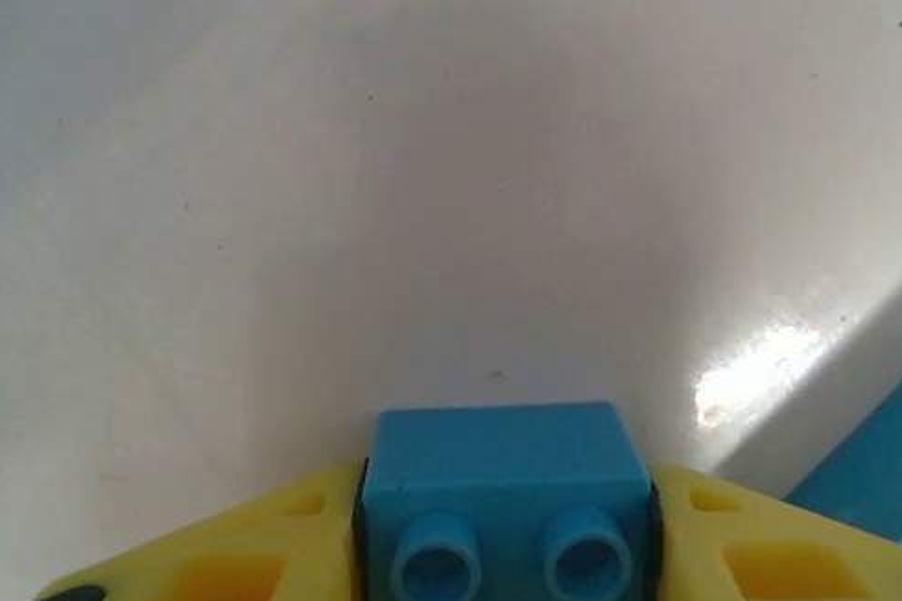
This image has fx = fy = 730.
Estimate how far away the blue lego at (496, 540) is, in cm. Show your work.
Actual span ≈ 3.1 cm
Opposite edges: (366, 540), (650, 540)
Apparent span = 650 - 366 = 284 px
Distance = focal length * actual span / apparent span = 730 * 3.1 / 284 = 8.0 cm
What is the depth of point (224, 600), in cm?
7.1
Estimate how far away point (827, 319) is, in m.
0.096
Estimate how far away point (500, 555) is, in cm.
7.7
